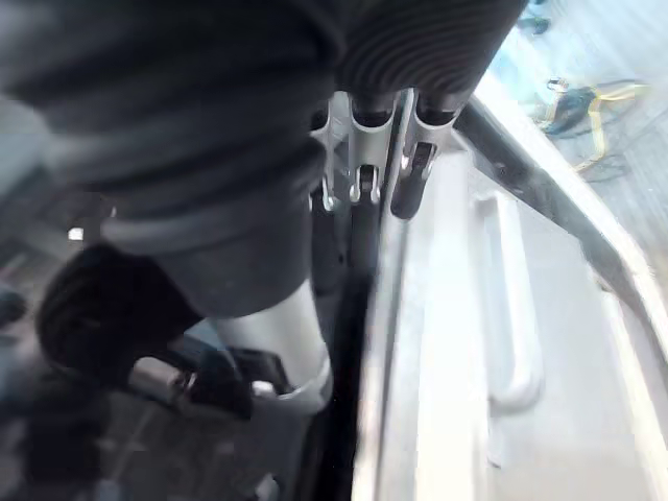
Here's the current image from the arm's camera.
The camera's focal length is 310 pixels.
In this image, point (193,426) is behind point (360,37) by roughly 2.8 centimetres.
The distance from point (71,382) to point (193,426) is 3.3 centimetres.
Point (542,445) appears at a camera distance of 15.7 centimetres.
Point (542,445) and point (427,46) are 18.6 centimetres apart.
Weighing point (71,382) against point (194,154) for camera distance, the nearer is point (194,154).
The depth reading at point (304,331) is 7.5 centimetres.
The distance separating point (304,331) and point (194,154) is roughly 4.5 centimetres.
